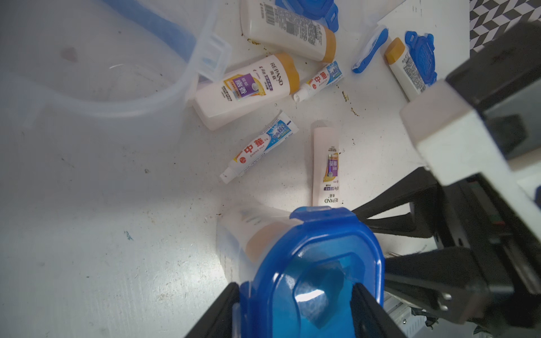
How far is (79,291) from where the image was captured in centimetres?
15.2

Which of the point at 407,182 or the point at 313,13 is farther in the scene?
the point at 313,13

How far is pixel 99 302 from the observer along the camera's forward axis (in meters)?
0.158

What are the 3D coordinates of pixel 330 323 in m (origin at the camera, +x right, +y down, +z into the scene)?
(0.021, 0.065, 0.093)

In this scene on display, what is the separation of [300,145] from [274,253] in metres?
0.192

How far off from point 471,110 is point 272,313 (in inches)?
3.87

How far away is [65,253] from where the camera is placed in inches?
5.82

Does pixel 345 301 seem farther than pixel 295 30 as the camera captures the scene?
No

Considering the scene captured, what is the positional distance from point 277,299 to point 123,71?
0.208 metres

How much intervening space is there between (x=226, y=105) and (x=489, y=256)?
21.4cm

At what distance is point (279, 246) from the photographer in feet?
0.265

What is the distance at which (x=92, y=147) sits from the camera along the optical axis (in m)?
0.154

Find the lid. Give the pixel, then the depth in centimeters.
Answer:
(316,263), 8.7 centimeters

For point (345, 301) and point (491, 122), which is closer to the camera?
point (491, 122)

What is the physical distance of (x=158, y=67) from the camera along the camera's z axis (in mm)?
173

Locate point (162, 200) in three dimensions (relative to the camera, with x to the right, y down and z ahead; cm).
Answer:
(-11.8, 1.7, 17.8)

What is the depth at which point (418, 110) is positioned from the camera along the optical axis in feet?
0.267

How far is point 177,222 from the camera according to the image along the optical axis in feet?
0.608

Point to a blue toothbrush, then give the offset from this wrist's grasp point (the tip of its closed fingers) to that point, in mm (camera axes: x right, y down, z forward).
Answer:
(368,51), offset (129, -244, 205)
